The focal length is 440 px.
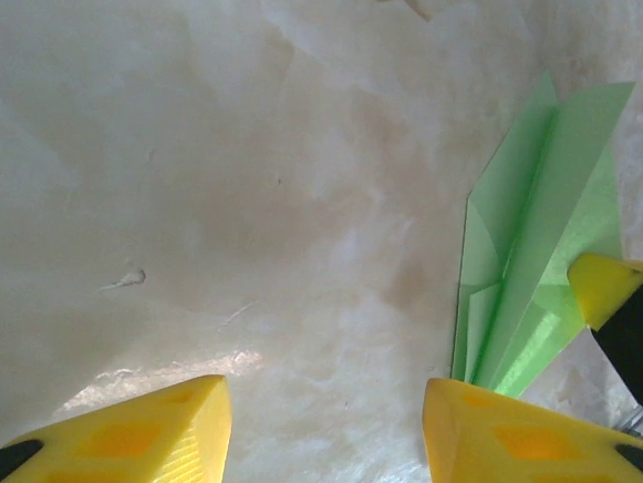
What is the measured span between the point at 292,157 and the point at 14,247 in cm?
7.3

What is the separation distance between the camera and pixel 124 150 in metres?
0.10

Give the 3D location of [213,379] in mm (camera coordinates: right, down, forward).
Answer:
(-22, 28, 87)

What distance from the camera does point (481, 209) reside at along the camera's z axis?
0.662 feet

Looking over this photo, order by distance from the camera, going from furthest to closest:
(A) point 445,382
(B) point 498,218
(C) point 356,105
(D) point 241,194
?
(B) point 498,218, (C) point 356,105, (D) point 241,194, (A) point 445,382

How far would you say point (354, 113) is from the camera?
0.14 metres

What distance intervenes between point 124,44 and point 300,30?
0.05 metres

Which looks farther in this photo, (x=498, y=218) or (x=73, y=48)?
(x=498, y=218)

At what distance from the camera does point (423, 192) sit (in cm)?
17.2

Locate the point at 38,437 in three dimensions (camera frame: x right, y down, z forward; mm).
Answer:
(-43, 30, 66)

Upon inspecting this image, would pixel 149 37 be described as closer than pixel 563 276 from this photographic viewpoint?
Yes

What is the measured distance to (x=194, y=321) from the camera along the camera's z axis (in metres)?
0.12

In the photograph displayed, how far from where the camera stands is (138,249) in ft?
0.34

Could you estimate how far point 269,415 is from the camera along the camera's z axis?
139 millimetres

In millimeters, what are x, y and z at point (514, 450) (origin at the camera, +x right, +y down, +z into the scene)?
(32, 35, 72)

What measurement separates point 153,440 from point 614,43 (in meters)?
0.34

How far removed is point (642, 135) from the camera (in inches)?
13.43

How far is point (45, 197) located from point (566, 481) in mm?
105

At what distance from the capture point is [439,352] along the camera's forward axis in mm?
197

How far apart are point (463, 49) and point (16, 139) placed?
15.8cm

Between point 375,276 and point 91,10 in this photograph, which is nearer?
point 91,10

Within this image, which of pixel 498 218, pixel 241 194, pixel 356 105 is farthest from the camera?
pixel 498 218

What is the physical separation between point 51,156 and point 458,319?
173mm
